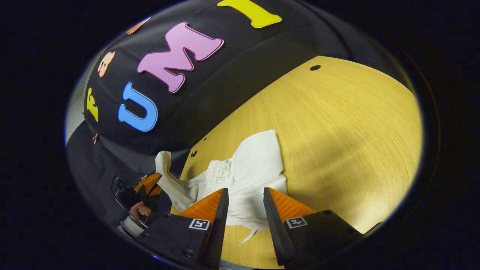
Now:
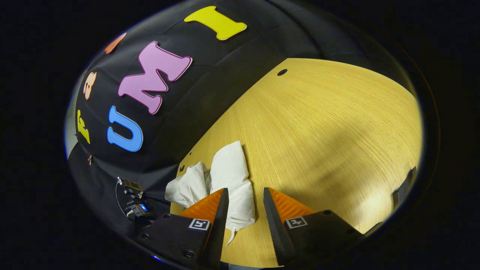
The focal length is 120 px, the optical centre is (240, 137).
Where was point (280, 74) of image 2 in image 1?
[313, 69]
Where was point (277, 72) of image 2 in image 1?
[309, 66]
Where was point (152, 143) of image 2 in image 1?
[165, 124]
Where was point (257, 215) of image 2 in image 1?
hidden
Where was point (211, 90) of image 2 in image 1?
[240, 75]
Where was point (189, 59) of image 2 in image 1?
[221, 41]
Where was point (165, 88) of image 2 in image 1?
[191, 67]
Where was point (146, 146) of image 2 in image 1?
[158, 127]
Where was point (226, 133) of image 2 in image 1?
[252, 121]
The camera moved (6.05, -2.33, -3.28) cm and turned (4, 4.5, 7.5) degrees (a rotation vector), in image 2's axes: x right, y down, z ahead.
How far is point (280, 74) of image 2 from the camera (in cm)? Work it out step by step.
Match in image 1: (313, 69)
Lens distortion: too large to triangulate
Estimated depth ≈ 44.2 cm
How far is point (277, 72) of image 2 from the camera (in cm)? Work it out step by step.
Match in image 1: (309, 66)
Lens distortion: too large to triangulate
Estimated depth ≈ 48.4 cm
